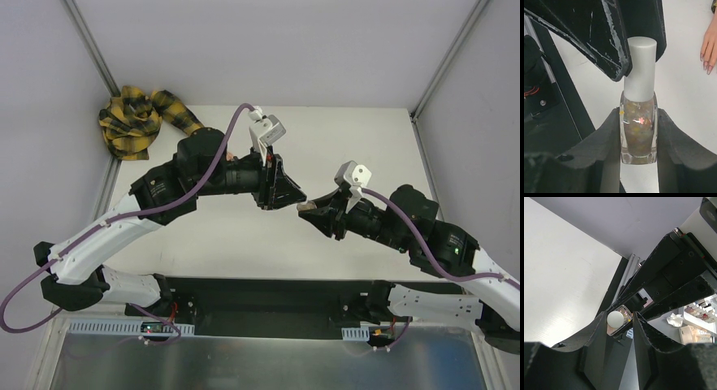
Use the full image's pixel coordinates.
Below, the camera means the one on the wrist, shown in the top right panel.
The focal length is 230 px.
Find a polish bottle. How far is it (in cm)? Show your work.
Position in the image: (638, 133)
Opposite edges: (638, 37), (638, 164)
Span in pixels = 164 - 37 = 127 px
True span: about 6.8 cm
Depth = focal length * true span / span in pixels = 230 * 6.8 / 127 = 12.3 cm
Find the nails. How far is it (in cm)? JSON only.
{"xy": [709, 69], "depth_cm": 58.8}
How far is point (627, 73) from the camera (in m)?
0.11
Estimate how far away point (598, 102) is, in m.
0.56
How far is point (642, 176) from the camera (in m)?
0.47
